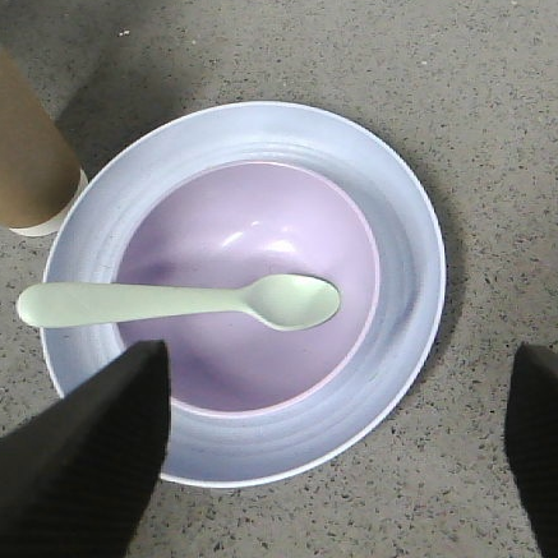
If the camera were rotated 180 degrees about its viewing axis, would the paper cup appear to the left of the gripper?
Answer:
no
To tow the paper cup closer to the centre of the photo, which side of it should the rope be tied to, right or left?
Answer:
right
